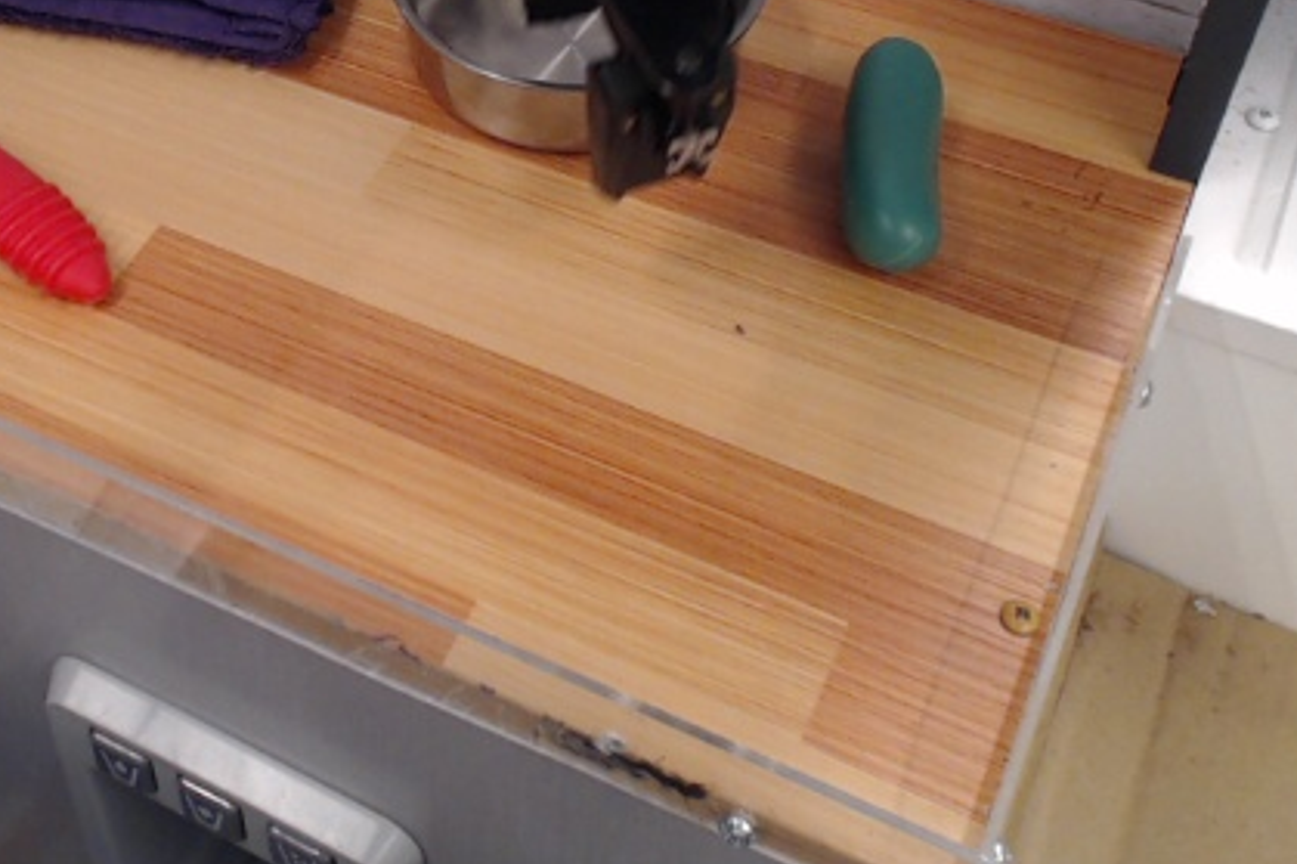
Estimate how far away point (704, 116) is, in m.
0.386
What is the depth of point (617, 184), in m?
0.419
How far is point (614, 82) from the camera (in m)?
0.389
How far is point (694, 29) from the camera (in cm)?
37.6
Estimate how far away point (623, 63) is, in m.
0.391
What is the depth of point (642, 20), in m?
0.379
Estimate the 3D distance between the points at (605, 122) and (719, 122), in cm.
2.6
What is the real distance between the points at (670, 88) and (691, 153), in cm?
2.5
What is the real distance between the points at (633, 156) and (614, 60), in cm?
3.3
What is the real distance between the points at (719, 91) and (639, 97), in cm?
1.9
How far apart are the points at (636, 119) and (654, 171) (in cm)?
3.9
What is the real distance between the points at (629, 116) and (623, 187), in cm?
3.3
